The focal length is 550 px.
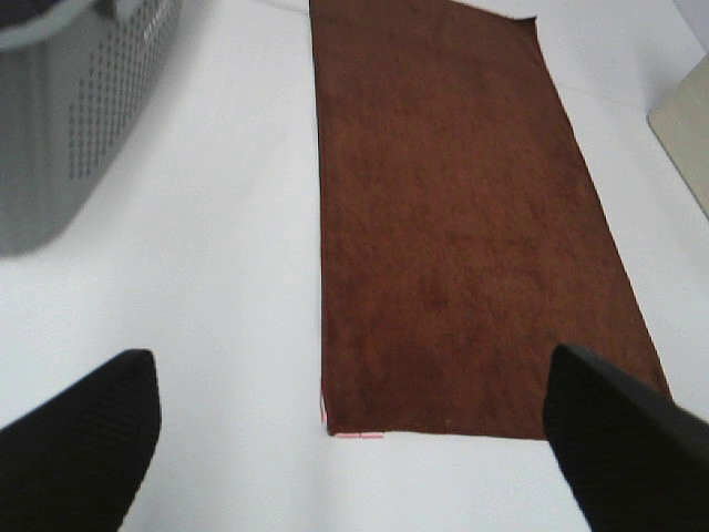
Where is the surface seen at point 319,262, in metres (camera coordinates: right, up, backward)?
(-0.026, -0.016, -0.436)

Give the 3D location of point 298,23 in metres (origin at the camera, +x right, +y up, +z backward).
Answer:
(-0.058, 0.235, -0.592)

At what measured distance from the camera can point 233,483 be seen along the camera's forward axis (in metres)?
0.329

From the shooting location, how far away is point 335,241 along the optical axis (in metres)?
0.453

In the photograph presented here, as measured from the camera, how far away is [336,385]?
0.387m

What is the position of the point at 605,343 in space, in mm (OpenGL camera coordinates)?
(235, -94, -512)

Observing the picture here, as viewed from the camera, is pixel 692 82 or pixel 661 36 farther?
pixel 661 36

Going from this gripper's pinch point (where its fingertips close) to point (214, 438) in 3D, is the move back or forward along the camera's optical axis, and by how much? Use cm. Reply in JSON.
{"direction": "forward", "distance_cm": 21.7}

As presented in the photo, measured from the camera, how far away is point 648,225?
2.083ft

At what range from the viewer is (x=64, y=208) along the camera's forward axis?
34.6cm

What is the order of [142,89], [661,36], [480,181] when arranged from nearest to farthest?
[142,89] < [480,181] < [661,36]

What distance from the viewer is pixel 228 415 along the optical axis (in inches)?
13.74

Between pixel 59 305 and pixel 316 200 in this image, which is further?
pixel 316 200

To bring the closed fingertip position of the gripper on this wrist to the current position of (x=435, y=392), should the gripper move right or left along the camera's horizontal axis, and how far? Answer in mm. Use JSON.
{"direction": "right", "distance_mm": 63}

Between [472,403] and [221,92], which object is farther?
[221,92]

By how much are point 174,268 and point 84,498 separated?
1.013ft

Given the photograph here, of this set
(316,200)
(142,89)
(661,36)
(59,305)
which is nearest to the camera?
(59,305)

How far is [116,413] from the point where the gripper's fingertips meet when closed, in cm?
4.7

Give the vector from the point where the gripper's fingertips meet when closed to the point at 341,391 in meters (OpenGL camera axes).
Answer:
(-0.008, -0.074, -0.265)

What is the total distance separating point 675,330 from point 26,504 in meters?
0.612

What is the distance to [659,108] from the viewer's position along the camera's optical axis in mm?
746

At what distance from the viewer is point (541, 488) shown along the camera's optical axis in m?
0.410

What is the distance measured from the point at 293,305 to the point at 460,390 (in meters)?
0.146

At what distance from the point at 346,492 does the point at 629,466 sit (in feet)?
0.964

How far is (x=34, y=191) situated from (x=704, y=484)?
0.317 meters

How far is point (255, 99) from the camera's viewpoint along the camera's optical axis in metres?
0.507

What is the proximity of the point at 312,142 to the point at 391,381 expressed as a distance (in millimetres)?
229
